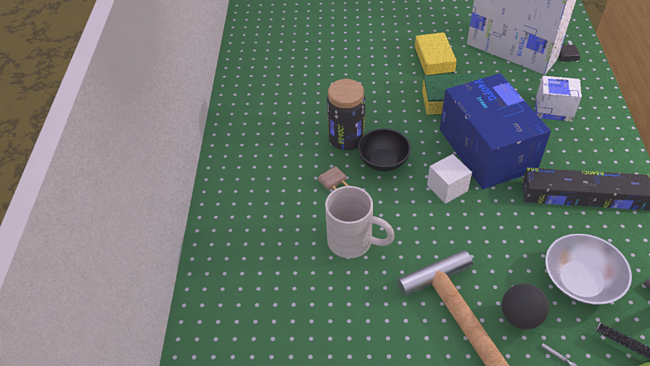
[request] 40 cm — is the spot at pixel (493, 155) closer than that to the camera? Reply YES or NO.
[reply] NO
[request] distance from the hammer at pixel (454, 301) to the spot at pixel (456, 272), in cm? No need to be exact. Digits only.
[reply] 5
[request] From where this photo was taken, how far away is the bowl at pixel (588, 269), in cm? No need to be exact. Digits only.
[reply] 91
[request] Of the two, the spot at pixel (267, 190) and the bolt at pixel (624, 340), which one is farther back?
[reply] spot at pixel (267, 190)
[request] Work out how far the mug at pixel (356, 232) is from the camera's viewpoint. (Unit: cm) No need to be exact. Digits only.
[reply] 89
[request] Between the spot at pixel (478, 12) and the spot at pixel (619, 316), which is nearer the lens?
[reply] spot at pixel (619, 316)
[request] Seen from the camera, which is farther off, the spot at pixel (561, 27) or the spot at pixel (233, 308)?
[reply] spot at pixel (561, 27)
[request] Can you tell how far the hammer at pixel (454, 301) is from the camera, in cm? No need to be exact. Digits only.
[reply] 86
